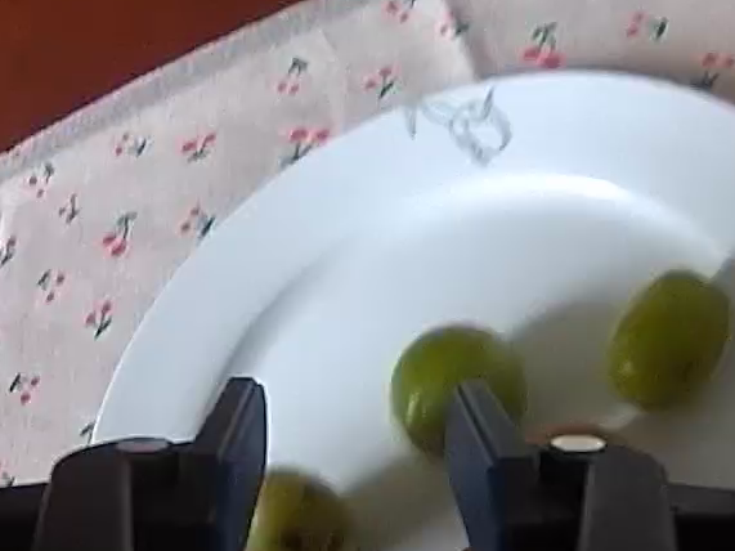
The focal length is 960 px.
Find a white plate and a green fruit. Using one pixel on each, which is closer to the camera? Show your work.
White plate: at (521, 209), depth: about 24.7 cm
Green fruit: at (671, 331), depth: about 18.3 cm
Compare the depths: 18.3 < 24.7
Closer: green fruit
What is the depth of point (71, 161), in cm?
36.0
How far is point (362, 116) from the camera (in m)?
0.305
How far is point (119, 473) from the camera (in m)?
0.091
